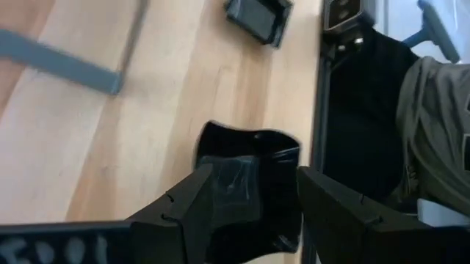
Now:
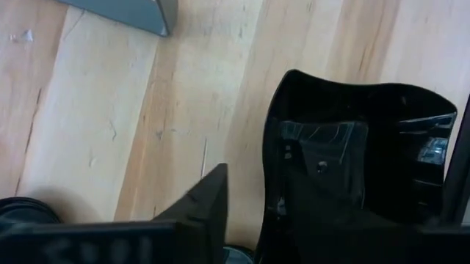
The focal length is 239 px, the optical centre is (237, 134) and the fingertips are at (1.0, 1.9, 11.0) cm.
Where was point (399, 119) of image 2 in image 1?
[274, 150]
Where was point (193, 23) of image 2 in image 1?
[135, 86]
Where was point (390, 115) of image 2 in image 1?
[268, 149]
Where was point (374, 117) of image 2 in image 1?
[260, 151]
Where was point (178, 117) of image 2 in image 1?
[120, 156]
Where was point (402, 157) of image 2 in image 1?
[279, 178]
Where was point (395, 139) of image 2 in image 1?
[273, 166]
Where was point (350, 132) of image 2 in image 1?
[246, 162]
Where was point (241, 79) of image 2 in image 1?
[172, 126]
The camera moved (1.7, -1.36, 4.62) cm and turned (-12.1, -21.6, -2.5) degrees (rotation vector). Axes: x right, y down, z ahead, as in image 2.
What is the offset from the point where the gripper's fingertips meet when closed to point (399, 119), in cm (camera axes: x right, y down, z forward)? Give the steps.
In image 1: (274, 150)
Lens distortion: small, but the point shifts too little to triangulate reliably
Depth ≈ 12.2 cm
Right of the camera = (x - centre x) · depth / focal length = (399 - 237) · 12.2 / 239 = 8.3 cm
Down from the camera = (y - centre y) · depth / focal length = (119 - 134) · 12.2 / 239 = -0.8 cm
From the fingertips = (right, down, depth) - fingertips = (8.3, -0.8, 12.2) - (1.0, 1.9, 11.0) = (7.3, -2.7, 1.2) cm
Between the fingers? no
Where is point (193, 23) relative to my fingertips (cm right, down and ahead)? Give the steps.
In image 1: (135, 86)
Lens distortion: small
Without the rotation = (135, 86) rotated by (12.1, 21.6, 2.5) degrees = (231, 34)
Shift in x = 231 - 193 = 38 px
Pixels from centre = 231 - 237 = -6 px
Depth = (focal length · move right - pixels from centre · move ahead) / shift = (239 · 1.7 - (-6) · 4.62) / 38 = (406.3 - (-27.72)) / 38 = 434.02 / 38 = 11.4 cm
Right of the camera = (x - centre x) · depth / focal length = (193 - 237) · 11.4 / 239 = -2.1 cm
Down from the camera = (y - centre y) · depth / focal length = (23 - 134) · 11.4 / 239 = -5.3 cm
From the fingertips = (right, down, depth) - fingertips = (-2.1, -5.3, 11.4) - (1.0, 1.9, 11.0) = (-3.1, -7.2, 0.4) cm
Between the fingers? no
